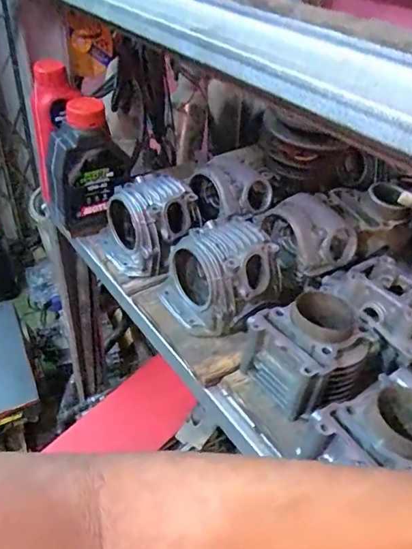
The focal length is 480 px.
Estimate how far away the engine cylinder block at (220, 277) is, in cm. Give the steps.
Edges: (160, 290), (281, 290)
Physical size ≈ 15.2 cm
Size in pixels = 281 - 160 = 121 px
Depth = focal length · physical size / size in pixels = 480 · 15.2 / 121 = 60.3 cm
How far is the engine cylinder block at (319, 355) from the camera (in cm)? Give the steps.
Edges: (270, 308), (348, 400)
Physical size ≈ 13.1 cm
Size in pixels = √((348 - 270)² + (400 - 308)²) = 121 px
Depth = focal length · physical size / size in pixels = 480 · 13.1 / 121 = 52.0 cm
